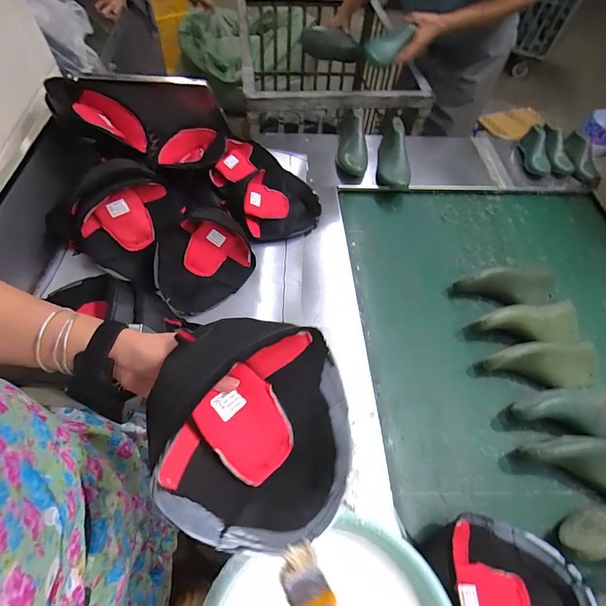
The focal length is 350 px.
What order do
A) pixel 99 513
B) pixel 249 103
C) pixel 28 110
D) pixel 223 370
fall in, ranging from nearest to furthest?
pixel 223 370 → pixel 99 513 → pixel 28 110 → pixel 249 103

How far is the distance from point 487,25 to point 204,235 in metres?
1.129

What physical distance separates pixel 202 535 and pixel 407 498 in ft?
1.452

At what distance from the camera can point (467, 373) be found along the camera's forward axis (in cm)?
74.3

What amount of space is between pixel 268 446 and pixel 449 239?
804mm

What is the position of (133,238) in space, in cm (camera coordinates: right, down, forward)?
(-34.2, -12.9, 70.4)

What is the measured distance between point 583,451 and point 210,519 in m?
0.616

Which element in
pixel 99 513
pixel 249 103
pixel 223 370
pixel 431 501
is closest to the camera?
pixel 223 370

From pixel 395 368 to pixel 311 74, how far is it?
66.29 inches

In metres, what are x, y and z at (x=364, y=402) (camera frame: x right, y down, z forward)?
(0.116, 0.187, 0.659)

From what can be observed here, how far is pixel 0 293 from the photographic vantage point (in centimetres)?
32.2

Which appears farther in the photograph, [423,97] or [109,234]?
[423,97]

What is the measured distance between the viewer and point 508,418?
0.684m

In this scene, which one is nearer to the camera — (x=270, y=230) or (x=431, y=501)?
(x=431, y=501)

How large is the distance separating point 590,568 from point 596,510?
0.299 feet

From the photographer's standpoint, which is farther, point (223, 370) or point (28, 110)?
point (28, 110)

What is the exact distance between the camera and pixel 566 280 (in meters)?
0.906

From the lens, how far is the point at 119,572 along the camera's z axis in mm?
335

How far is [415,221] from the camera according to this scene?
95.5 cm

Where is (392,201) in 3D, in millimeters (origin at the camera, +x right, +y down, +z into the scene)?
(252, -287, 988)

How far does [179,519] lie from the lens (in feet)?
0.871

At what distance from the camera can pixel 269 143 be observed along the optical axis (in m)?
1.110

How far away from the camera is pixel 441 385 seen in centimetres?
72.1
